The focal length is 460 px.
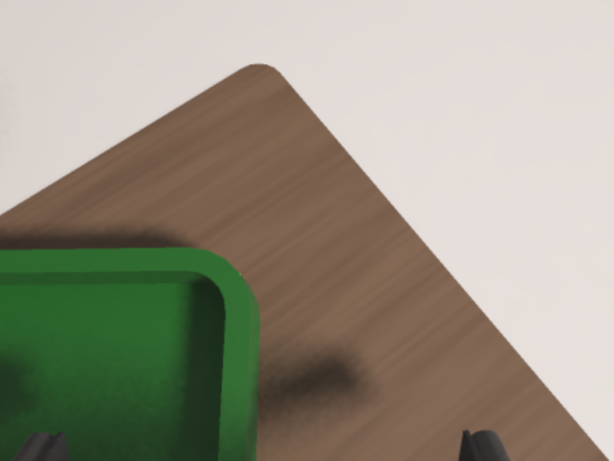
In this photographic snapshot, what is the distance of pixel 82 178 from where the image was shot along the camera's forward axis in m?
0.189

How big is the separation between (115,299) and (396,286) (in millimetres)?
103

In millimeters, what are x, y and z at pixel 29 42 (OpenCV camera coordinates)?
(-126, -86, 212)

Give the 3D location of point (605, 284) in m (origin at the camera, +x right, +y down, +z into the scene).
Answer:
(0.109, 0.020, 0.168)

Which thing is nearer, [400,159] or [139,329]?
[139,329]

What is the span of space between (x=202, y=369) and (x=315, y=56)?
0.453ft

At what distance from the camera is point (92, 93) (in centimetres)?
20.2

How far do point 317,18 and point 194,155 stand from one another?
0.085 metres

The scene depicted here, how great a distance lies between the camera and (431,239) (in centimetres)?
17.6

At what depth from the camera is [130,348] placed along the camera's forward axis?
0.164m

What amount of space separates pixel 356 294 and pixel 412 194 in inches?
1.80

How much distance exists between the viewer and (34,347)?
0.165m

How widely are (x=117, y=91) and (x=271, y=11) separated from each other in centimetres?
7.8

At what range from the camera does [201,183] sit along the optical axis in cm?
18.6

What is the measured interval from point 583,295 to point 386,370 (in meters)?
0.077

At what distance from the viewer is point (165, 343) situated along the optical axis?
0.164 meters

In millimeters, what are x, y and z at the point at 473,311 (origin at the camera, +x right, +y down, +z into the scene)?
(60, 29, 166)

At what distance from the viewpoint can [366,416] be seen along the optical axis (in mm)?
157

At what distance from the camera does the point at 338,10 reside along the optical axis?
21.1 centimetres
